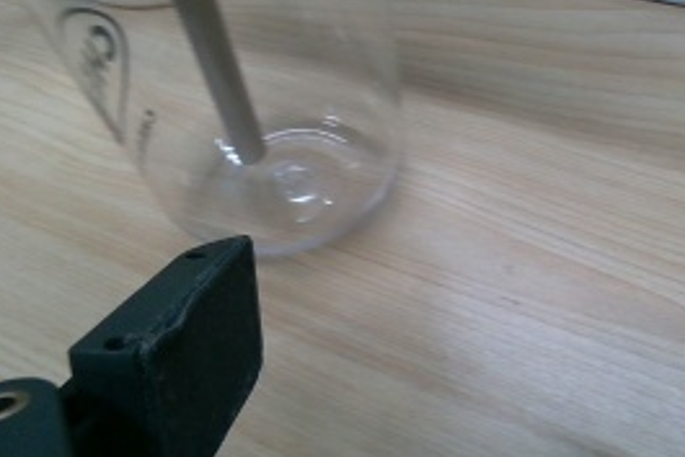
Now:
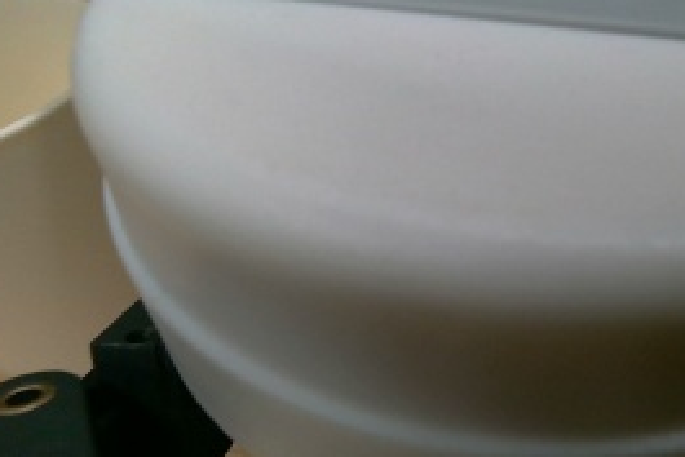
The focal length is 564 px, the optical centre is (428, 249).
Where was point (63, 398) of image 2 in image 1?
on the gripper
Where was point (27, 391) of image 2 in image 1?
on the gripper
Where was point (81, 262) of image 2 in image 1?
out of view
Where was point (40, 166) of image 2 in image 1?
out of view
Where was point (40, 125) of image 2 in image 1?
out of view
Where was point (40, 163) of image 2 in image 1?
out of view
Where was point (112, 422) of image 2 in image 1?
on the gripper
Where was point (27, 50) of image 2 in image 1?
out of view
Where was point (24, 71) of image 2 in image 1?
out of view
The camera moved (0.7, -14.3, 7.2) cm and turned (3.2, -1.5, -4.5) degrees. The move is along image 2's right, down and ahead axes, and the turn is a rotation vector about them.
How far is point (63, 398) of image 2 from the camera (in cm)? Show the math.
In image 1: it moves with the camera, so can't triangulate
Depth by eye: about 6.6 cm
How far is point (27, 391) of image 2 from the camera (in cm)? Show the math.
In image 1: it moves with the camera, so can't triangulate
Depth by eye: about 6.7 cm
